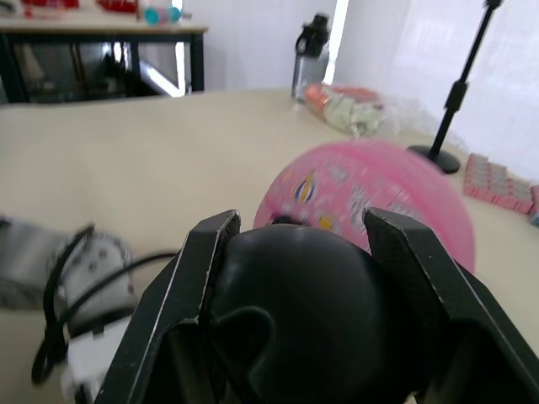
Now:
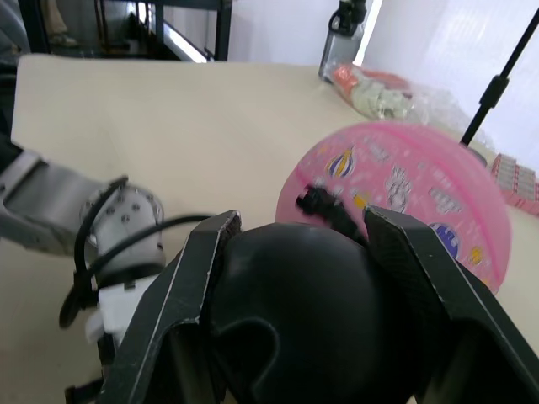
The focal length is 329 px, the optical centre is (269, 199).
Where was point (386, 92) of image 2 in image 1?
[357, 106]
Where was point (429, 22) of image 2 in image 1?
[389, 36]
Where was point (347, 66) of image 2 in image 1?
[317, 85]
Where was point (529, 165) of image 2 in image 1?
[500, 161]
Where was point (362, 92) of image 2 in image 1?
[334, 108]
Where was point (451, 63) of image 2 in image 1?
[416, 72]
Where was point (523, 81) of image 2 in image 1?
[484, 82]
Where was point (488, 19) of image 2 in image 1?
[443, 29]
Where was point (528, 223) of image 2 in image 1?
[505, 218]
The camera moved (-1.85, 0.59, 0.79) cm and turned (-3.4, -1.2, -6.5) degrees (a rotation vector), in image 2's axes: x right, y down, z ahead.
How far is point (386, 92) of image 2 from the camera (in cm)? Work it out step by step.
Match in image 1: (357, 106)
Lens distortion: small
Without the rotation = (357, 106) rotated by (3.4, 1.2, 6.5) degrees = (377, 95)
Shift in x = 377 − 386 = -9 px, too small to triangulate
Estimated depth ≈ 70.0 cm
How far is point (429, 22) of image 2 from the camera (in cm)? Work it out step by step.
Match in image 1: (389, 36)
Lens distortion: small
Without the rotation = (389, 36) rotated by (3.4, 1.2, 6.5) degrees = (420, 25)
Shift in x = 420 − 429 = -9 px, too small to triangulate
Estimated depth ≈ 81.0 cm
